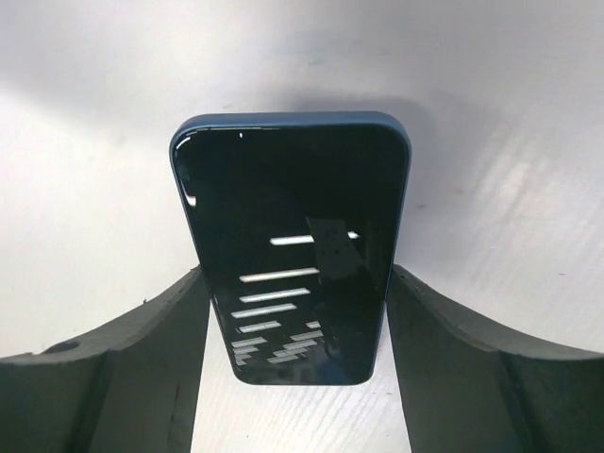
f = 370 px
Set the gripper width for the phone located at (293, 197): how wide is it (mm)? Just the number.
70
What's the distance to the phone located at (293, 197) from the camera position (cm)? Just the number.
11.7
